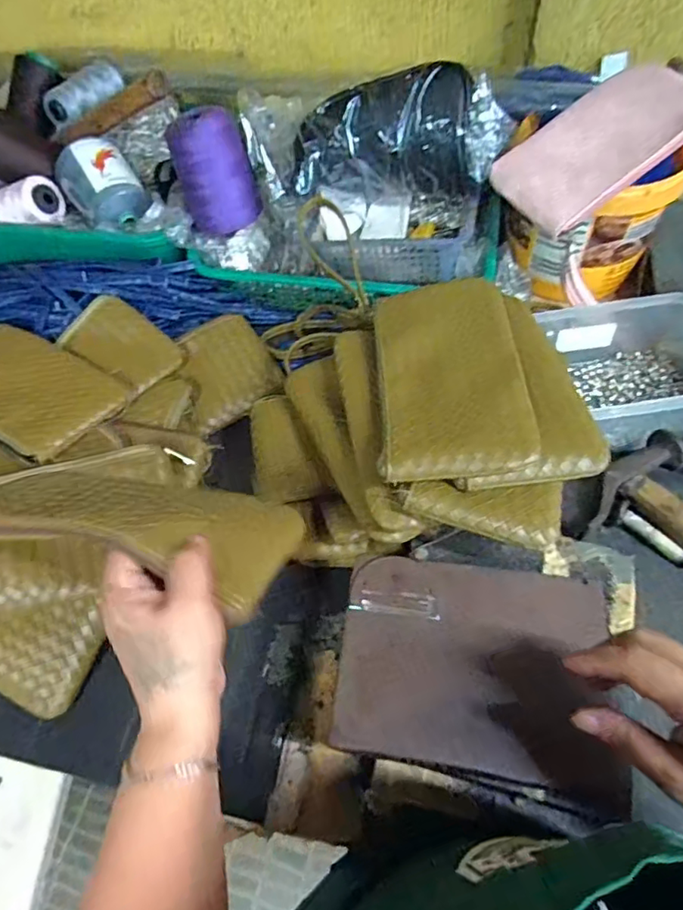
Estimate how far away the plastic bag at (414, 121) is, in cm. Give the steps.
Endpoints: (297, 130), (508, 135)
True size ≈ 21.4 cm
Apparent size = sqrt((508 - 297)^2 + (135 - 130)^2) = 211 px
Focal length ≈ 570 px
Distance = focal length * true size / apparent size = 570 * 21.4 / 211 = 57.8 cm
